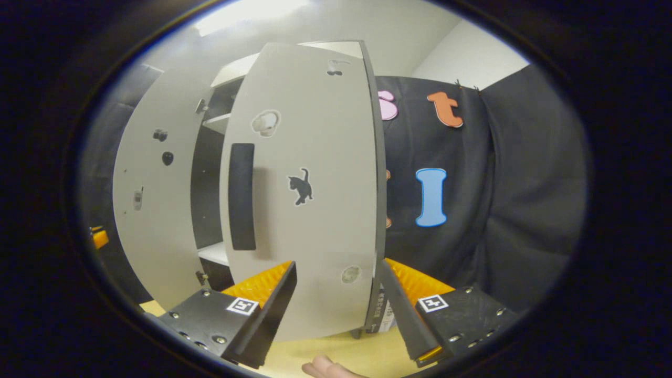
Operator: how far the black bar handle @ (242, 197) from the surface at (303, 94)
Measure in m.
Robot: Straight line: 0.218 m.
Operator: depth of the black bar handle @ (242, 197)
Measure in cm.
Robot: 20.1 cm, roughly.
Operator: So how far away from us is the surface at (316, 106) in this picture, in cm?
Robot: It's roughly 25.1 cm from the lens.
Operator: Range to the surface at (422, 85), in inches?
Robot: 27.6 in, roughly.
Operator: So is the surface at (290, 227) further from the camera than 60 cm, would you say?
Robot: no
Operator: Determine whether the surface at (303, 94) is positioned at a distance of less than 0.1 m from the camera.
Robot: no
